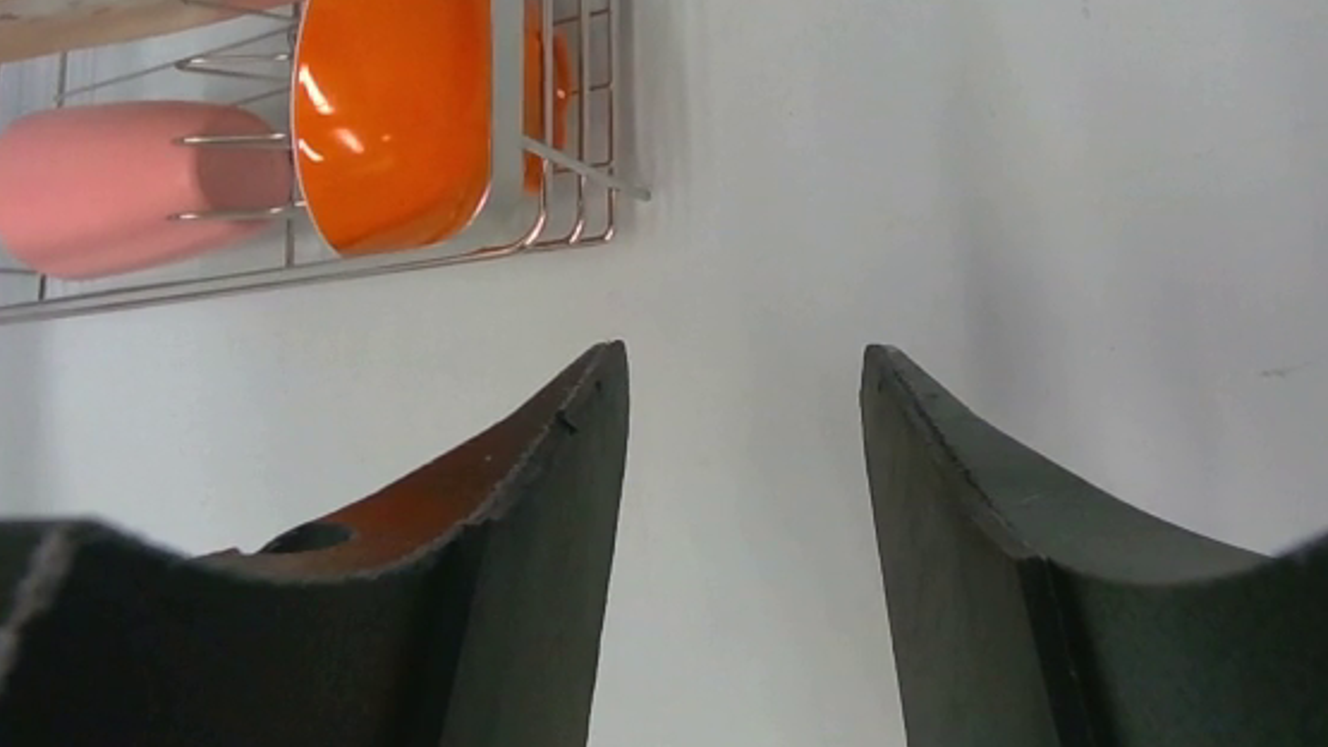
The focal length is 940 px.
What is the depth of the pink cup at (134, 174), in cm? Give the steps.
Physical span ≈ 6.8 cm
Opposite edges: (123, 103), (150, 266)
Apparent span = √((150 − 123)² + (266 − 103)²) = 165 px
Depth = focal length × physical span / apparent span = 940 × 6.8 / 165 = 38.7 cm
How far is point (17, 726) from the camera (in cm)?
3.2
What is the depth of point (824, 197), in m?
0.322
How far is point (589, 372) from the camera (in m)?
0.127
